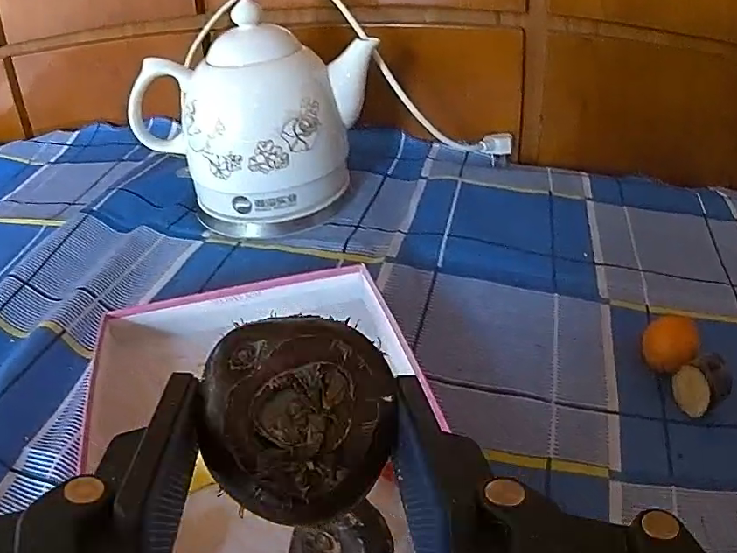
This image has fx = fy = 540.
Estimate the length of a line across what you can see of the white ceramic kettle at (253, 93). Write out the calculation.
Physical span ≈ 18.0 cm
Edge pixels: (213, 217), (275, 25)
Span in the image = √((275 − 213)² + (217 − 25)²) = 202 px
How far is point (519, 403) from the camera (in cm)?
29.2
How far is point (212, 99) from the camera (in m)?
0.433
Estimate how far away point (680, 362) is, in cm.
26.9
